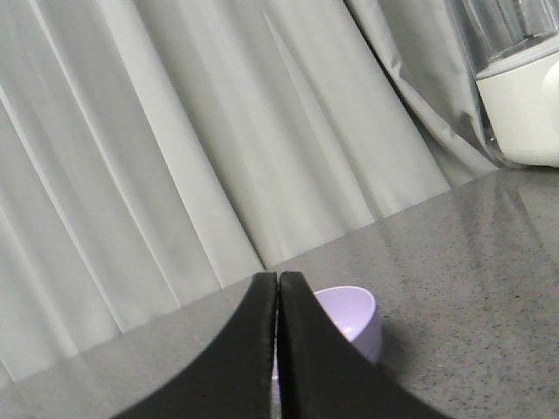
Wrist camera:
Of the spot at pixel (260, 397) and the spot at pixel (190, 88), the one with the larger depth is the spot at pixel (190, 88).
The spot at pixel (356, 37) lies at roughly 76.9 centimeters from the camera.
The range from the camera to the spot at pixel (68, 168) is 84.8 centimeters.
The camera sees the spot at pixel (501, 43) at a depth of 71.7 centimeters.
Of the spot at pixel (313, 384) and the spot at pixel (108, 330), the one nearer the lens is the spot at pixel (313, 384).
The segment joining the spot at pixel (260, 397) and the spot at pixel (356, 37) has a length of 78.3 centimeters.
